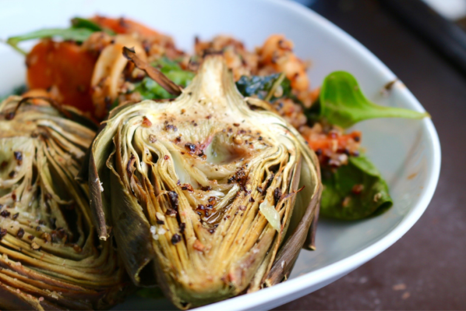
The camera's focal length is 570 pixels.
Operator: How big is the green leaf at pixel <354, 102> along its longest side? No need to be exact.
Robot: about 2 inches
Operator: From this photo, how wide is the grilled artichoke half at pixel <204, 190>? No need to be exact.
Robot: about 3 inches
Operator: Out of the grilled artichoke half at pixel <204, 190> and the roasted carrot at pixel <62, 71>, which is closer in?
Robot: the grilled artichoke half
